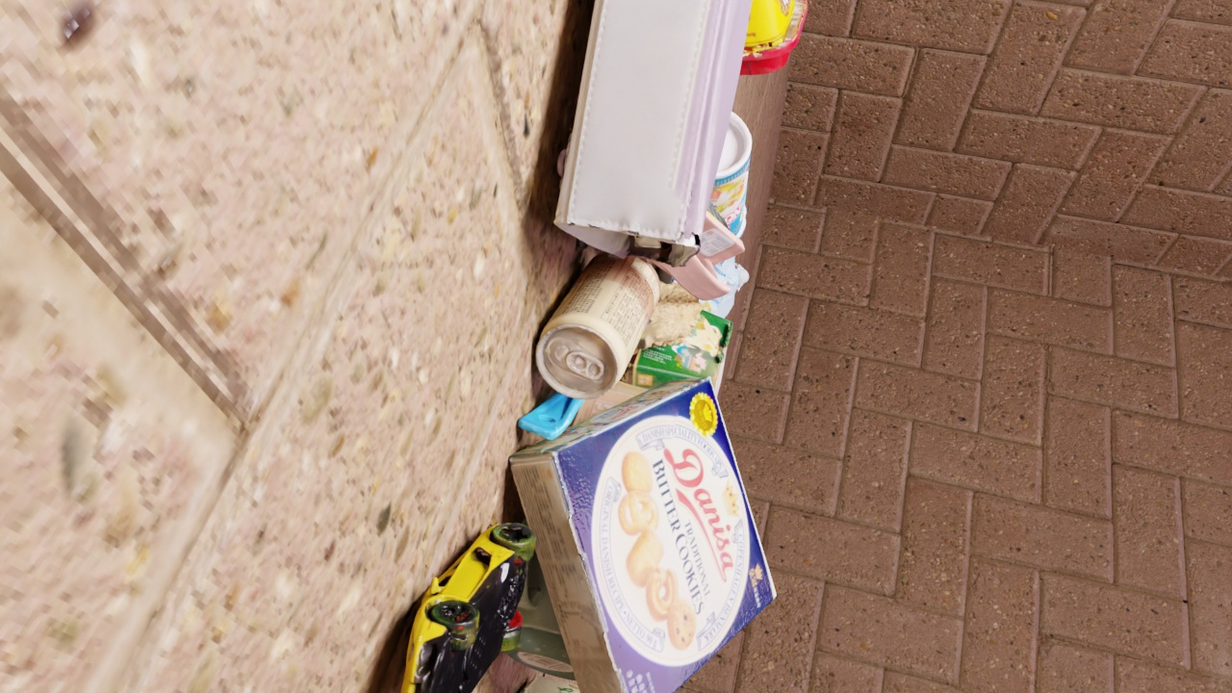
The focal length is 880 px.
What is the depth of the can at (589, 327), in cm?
59.4
